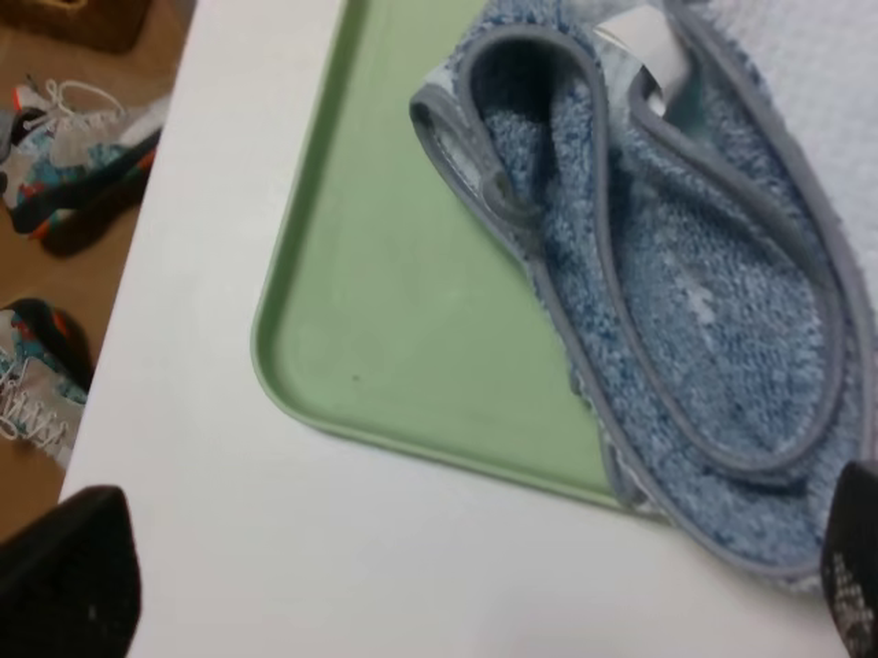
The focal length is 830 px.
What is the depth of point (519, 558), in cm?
31.0
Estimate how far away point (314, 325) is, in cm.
33.6
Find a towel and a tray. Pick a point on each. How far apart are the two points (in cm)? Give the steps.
Towel: at (678, 243), depth ≈ 25.7 cm
Tray: at (404, 339), depth ≈ 33.0 cm
Difference in the image plane ≈ 9.3 cm
Depth difference = 33.0 − 25.7 = 7.3 cm
Straight-line distance = √(difference in the image plane² + depth difference²) = √(9.3² + 7.3²) = 11.8 cm
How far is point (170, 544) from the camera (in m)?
0.107
